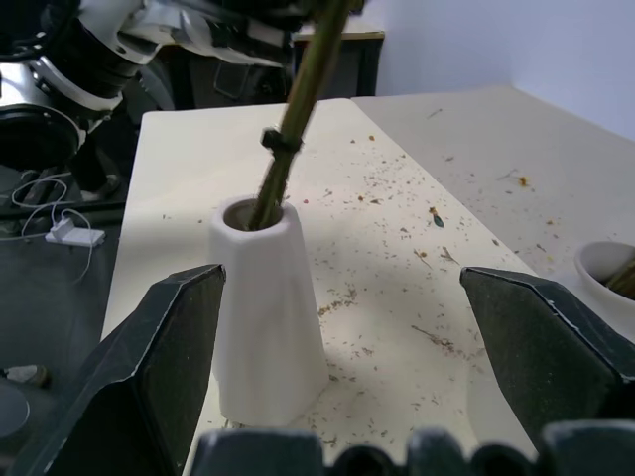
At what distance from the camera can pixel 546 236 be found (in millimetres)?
427

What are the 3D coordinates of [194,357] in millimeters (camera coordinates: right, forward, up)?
(-24, 79, -24)

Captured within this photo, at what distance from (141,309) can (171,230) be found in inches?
14.38

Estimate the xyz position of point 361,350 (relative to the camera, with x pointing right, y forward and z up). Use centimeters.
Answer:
(3.6, 29.7, -8.6)

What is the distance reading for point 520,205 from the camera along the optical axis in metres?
0.48

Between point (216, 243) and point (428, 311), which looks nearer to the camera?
point (216, 243)

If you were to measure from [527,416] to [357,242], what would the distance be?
0.33 metres

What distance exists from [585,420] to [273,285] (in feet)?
0.45

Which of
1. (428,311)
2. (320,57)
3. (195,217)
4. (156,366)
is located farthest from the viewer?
(195,217)

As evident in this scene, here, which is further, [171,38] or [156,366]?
[171,38]

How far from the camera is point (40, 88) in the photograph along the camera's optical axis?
27.9 centimetres

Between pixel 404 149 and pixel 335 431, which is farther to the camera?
pixel 404 149

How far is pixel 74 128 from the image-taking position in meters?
0.30

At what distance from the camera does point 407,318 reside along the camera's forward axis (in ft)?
1.06

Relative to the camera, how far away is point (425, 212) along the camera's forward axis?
0.46 meters

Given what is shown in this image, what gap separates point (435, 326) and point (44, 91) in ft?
1.13

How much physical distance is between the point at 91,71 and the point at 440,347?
0.33 meters

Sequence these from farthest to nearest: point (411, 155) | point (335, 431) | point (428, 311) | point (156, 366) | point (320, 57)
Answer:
point (411, 155)
point (428, 311)
point (335, 431)
point (320, 57)
point (156, 366)

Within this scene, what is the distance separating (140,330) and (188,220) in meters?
0.38

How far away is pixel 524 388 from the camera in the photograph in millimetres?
78

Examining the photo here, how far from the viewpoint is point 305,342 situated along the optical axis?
217 mm

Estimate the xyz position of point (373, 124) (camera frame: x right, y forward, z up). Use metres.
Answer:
(0.105, 0.688, 0.196)

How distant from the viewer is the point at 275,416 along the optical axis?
0.772 feet
